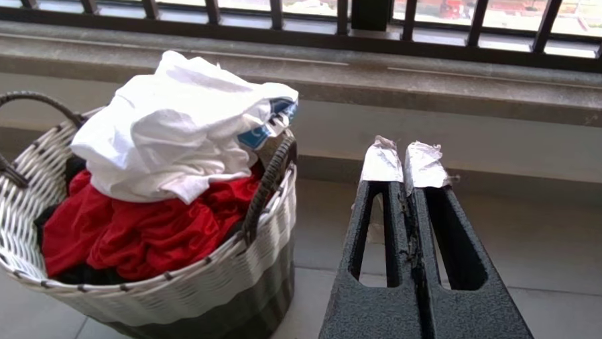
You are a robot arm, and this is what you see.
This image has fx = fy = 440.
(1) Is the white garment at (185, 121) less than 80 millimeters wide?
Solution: Nope
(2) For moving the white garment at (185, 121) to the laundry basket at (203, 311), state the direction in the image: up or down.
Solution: Down
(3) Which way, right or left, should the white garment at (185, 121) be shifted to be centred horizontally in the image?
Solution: Right
